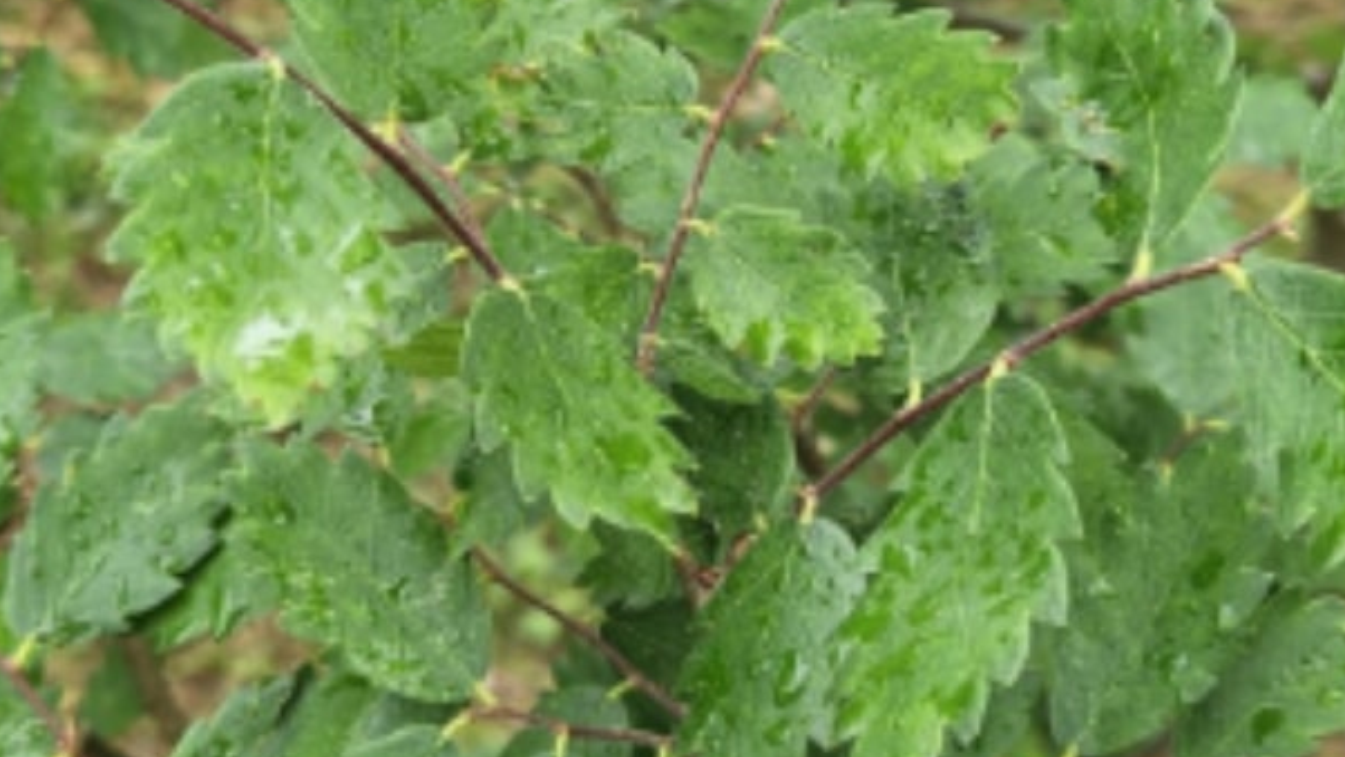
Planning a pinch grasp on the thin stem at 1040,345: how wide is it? 2 mm
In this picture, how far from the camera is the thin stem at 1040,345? 256 mm
